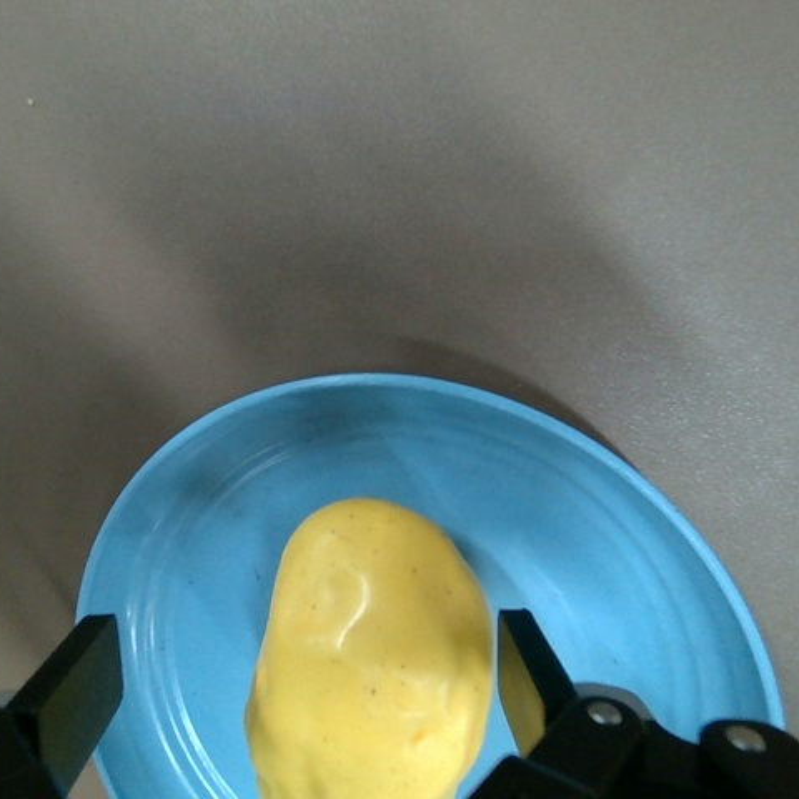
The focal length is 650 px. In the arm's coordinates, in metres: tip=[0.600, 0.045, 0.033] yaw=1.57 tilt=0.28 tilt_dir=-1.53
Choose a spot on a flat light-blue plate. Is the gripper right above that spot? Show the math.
Flat light-blue plate: pixel (615, 518)
Spot straight below the gripper: (309, 636)
Error right in the image ≈ 0.074 m
Error up in the image ≈ 0.030 m
Image right, in the arm's axes = (cos(yaw), sin(yaw)) = (cos(1.57), sin(1.57)) = (0.001, 1.000)
Image up, in the arm's axes = (-sin(yaw), cos(yaw)) = (-1.000, 0.001)
Move = error right × image right + error up × image up = 0.074 × (0.001, 1.000) + 0.030 × (-1.000, 0.001) = (-0.030, 0.074) m
Target = tip + move = (0.600, 0.045) + (-0.030, 0.074) = (0.570, 0.119) m
Distance to move = √((-0.030)² + 0.074²) = 0.080 m
Lined up (within 0.02 m)? 0.080 ≥ 0.02, so no
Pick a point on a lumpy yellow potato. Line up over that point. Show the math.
Lumpy yellow potato: pixel (368, 655)
Spot straight below the gripper: (309, 636)
Error right in the image ≈ 0.020 m
Error up in the image ≈ 0.008 m (measured parallel to the ground, though from here the point appears below the landing spot)
Image right, in the arm's axes = (cos(yaw), sin(yaw)) = (cos(1.57), sin(1.57)) = (0.001, 1.000)
Image up, in the arm's axes = (-sin(yaw), cos(yaw)) = (-1.000, 0.001)
Move = error right × image right + error up × image up = 0.020 × (0.001, 1.000) + 0.008 × (-1.000, 0.001) = (-0.008, 0.020) m
Target = tip + move = (0.600, 0.045) + (-0.008, 0.020) = (0.592, 0.065) m
Distance to move = √((-0.008)² + 0.020²) = 0.022 m
Already lined up (within 0.02 m)? 0.022 ≥ 0.02, so no
